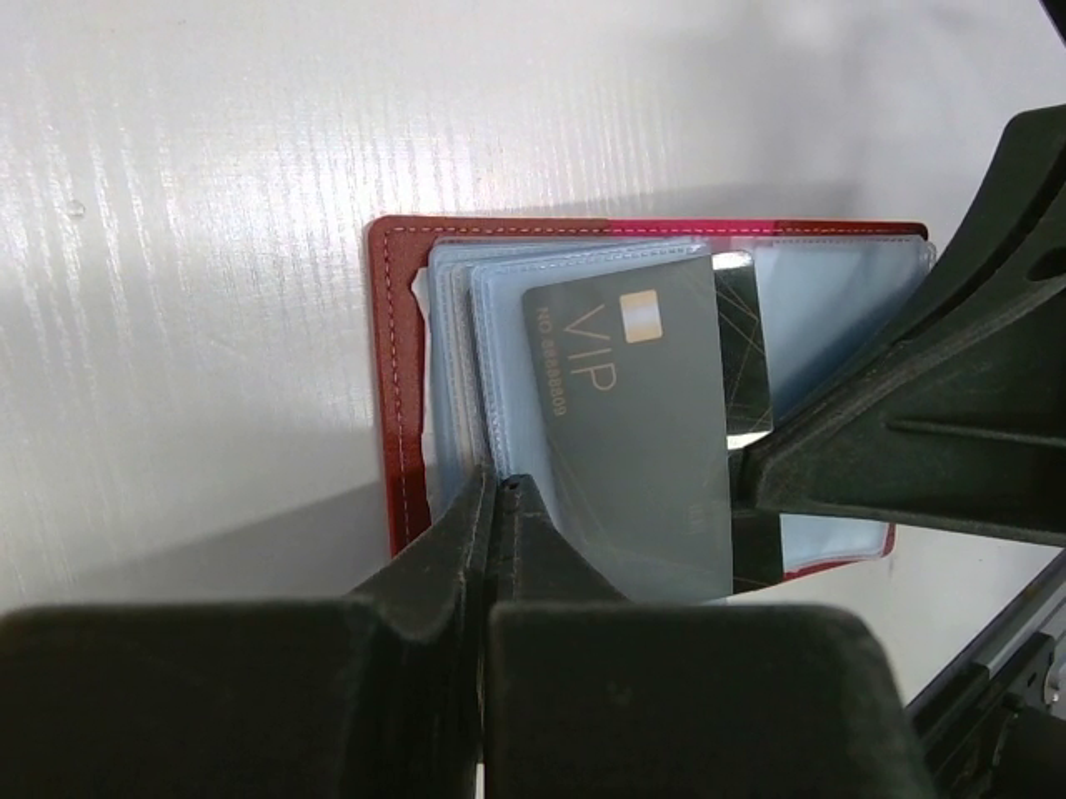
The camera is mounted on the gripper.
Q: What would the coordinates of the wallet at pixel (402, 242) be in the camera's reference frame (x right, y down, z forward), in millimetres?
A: -29, -36, 141
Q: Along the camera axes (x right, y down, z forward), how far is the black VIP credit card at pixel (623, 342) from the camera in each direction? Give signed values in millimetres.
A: 20, -15, 148
